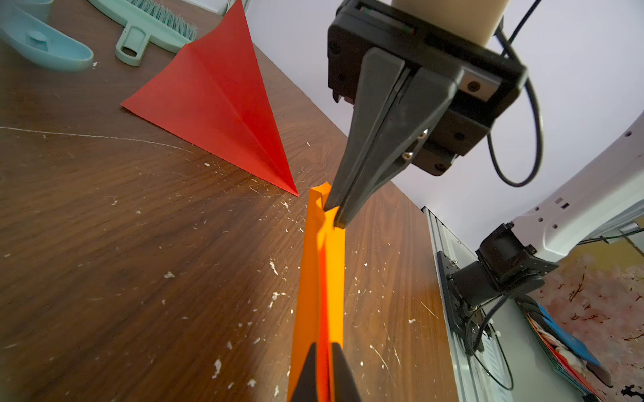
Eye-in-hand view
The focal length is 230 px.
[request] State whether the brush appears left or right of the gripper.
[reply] left
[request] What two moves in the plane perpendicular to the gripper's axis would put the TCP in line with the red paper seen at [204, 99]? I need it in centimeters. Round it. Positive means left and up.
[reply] 15, 8
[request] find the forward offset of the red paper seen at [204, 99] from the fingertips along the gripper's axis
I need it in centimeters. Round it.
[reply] 25
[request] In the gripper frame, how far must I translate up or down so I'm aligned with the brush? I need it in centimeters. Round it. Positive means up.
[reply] 17
